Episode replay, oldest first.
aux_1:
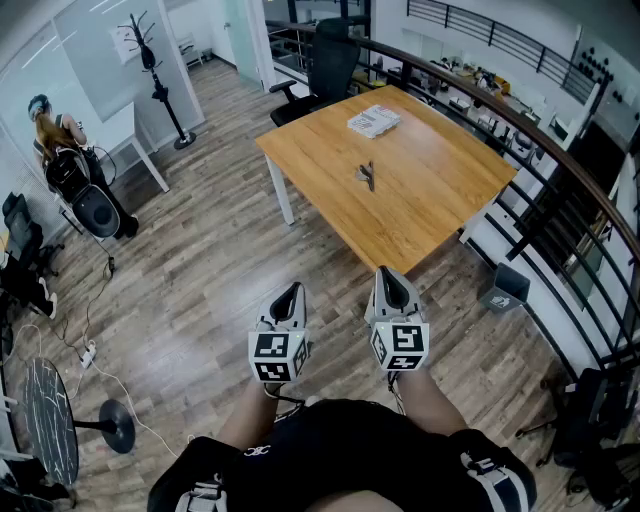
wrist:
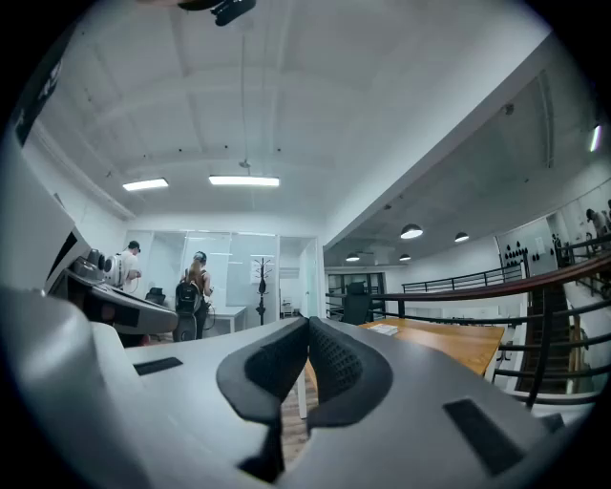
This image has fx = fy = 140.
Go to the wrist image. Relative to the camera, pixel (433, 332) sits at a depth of 0.70 meters.
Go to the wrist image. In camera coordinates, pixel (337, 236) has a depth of 3.20 meters.
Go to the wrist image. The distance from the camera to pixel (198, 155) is 2.49 meters.
